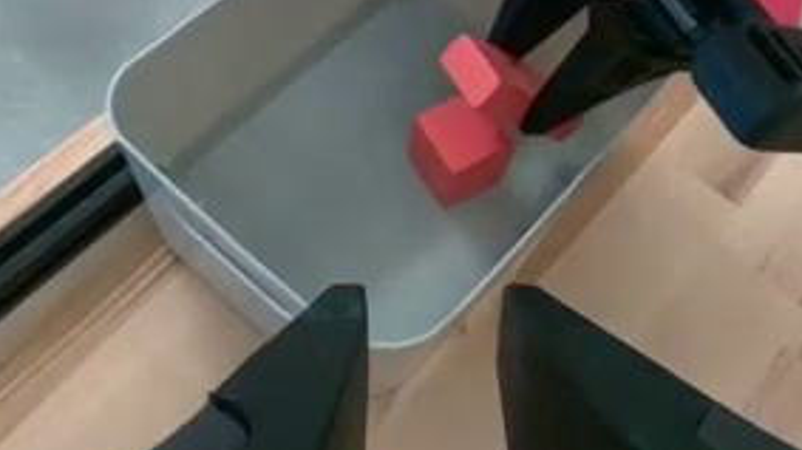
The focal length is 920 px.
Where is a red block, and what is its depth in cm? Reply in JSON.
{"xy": [466, 142], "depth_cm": 36.2}
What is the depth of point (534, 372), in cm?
9.3
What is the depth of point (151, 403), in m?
0.329
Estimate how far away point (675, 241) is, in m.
0.384
